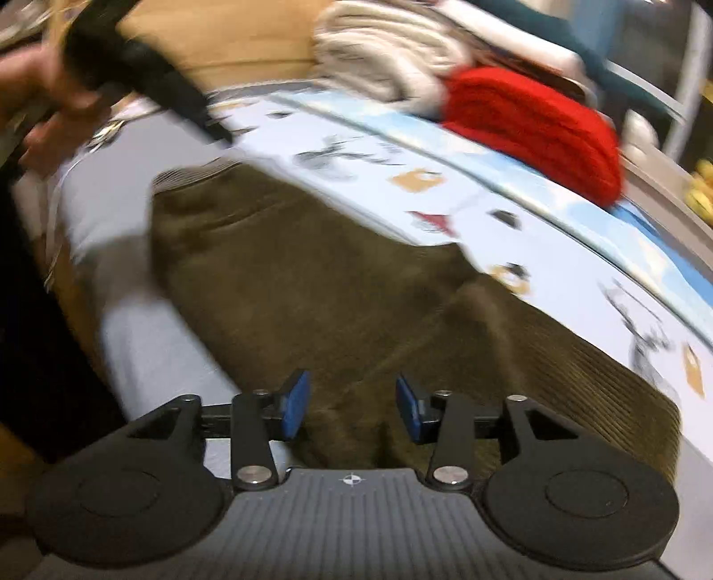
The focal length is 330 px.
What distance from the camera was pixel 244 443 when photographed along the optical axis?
0.068m

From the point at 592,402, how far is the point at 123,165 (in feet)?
2.471

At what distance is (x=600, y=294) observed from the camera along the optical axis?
41.5 centimetres

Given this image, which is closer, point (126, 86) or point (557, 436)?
point (557, 436)

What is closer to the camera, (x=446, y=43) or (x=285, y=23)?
(x=446, y=43)

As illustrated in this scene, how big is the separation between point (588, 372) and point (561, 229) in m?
0.441

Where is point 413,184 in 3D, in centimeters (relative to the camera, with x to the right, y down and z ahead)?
(10.7, -20.2, 54.9)

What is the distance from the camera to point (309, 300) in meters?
0.270

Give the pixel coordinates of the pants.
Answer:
[321,286]

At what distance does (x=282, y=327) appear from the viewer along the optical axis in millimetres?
246

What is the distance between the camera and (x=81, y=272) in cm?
28.3

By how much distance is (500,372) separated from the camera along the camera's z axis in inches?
8.60

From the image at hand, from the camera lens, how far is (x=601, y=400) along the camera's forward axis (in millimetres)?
199

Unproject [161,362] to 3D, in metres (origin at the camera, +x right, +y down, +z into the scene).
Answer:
(-0.145, 0.048, 0.222)

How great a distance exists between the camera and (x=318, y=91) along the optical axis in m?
1.015

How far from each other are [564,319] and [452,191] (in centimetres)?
31.1

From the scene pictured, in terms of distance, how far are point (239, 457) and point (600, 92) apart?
1.204m

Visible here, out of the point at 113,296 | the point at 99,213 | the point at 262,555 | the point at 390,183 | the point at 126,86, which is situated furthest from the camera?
the point at 390,183
